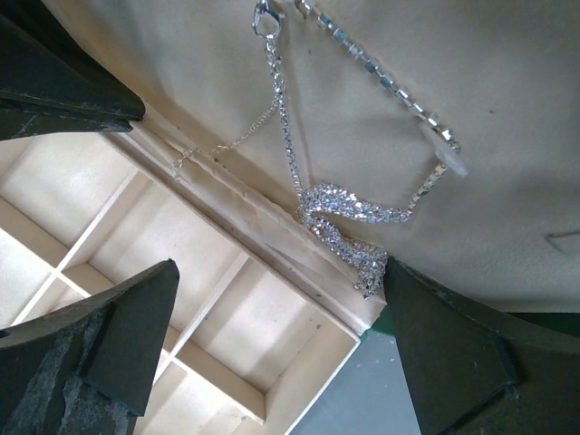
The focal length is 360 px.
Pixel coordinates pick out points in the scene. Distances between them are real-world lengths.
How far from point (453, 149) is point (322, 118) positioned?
0.05 m

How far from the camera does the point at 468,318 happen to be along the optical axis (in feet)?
0.28

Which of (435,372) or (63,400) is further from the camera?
(435,372)

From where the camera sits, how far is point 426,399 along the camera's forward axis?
0.11 metres

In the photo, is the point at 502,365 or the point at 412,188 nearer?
the point at 502,365

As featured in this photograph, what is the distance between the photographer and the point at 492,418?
7.4 centimetres

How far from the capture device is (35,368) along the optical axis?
2.55 inches

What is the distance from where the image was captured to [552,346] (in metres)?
0.07

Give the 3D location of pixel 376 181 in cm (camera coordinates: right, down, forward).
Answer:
(3.4, -1.5, 13.9)

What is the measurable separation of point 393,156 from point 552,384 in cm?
8.8

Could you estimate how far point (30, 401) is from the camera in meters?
0.06

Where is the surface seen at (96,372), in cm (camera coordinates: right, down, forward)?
(-4.7, 3.7, 8.5)

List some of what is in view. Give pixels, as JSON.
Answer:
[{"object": "fine silver chain necklace", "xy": [252, 129]}, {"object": "sparkling silver chain", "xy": [350, 213]}]

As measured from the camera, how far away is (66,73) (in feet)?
0.32

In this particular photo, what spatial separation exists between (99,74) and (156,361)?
0.331 ft

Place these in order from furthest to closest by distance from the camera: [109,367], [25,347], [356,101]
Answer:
1. [356,101]
2. [109,367]
3. [25,347]

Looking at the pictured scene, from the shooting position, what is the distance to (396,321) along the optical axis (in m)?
0.14

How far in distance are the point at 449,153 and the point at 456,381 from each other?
7.1 cm
